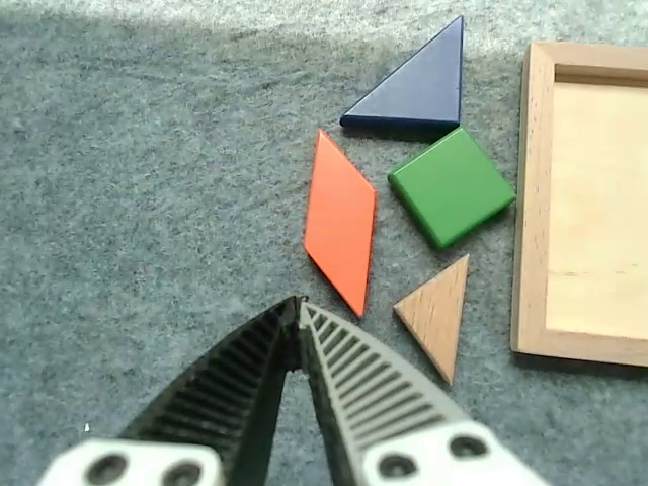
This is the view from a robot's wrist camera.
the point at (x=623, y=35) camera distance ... 0.19 m.
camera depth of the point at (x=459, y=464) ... 0.07 m.
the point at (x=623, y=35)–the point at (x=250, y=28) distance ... 0.16 m.
